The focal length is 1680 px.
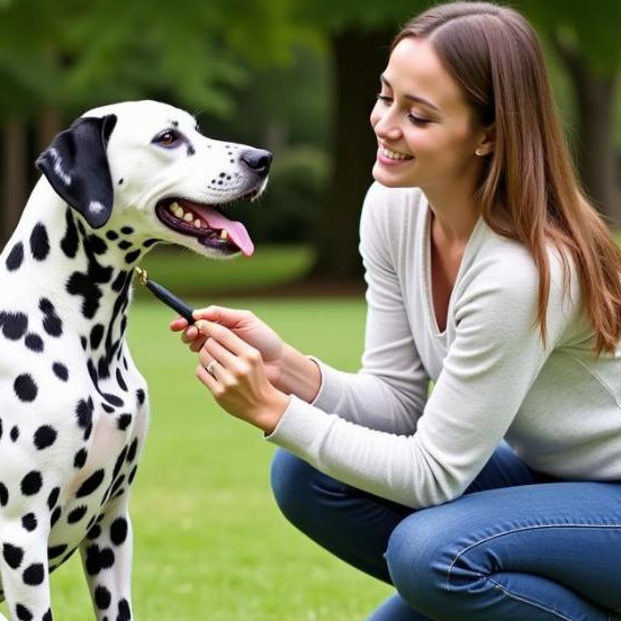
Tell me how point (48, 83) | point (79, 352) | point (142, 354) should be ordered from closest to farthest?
1. point (79, 352)
2. point (142, 354)
3. point (48, 83)

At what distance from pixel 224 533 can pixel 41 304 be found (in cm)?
399

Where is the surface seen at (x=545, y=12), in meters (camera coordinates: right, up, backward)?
(3.24, 4.12, -23.47)

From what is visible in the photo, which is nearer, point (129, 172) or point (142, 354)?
point (129, 172)

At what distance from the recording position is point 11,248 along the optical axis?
167 inches

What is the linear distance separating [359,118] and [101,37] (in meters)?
4.48

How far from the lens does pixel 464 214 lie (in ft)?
15.1

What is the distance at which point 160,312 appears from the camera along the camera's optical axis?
69.9ft

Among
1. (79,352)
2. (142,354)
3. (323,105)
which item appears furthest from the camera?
(323,105)

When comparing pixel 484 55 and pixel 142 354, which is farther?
pixel 142 354

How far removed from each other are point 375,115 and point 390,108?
8 cm

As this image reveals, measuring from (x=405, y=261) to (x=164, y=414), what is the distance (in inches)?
284

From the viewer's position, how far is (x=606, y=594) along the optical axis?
15.1 feet

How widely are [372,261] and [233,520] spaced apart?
3533mm

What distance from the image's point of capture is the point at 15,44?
82.4ft

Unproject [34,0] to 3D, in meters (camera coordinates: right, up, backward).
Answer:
(-3.95, 4.44, -24.02)

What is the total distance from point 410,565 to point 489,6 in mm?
1514

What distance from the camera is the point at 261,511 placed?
8.62 metres

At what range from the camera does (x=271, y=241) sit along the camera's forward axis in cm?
4137

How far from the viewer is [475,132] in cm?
447

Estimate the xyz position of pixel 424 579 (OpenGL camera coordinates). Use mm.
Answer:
(299, -707, -4408)

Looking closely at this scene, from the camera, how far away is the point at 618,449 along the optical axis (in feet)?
15.3
